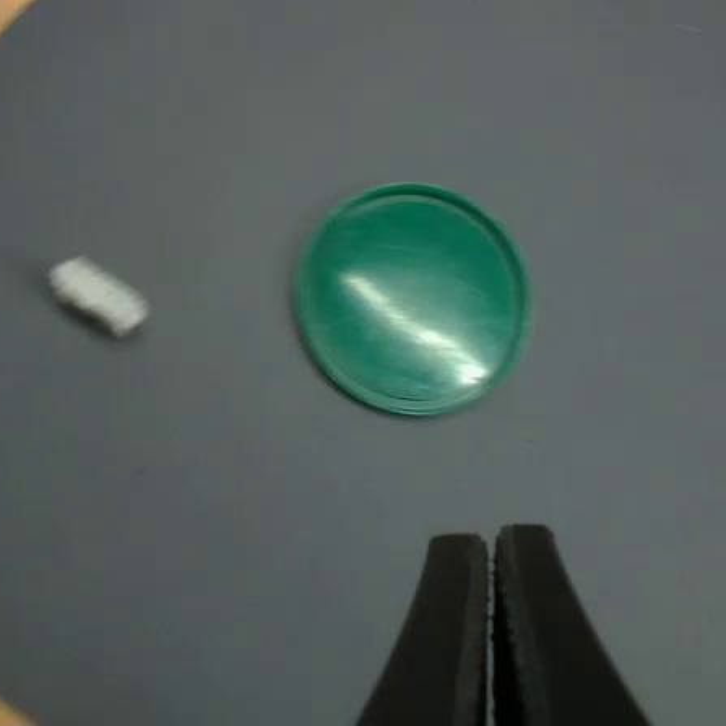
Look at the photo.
Teleop here, how wide is the green lid so I can set the jaws (inches)?
Answer:
3.5
What's the 3D distance the white terminal seen at (95, 294) to the green lid seen at (411, 298) (inches)?
Answer:
4.4
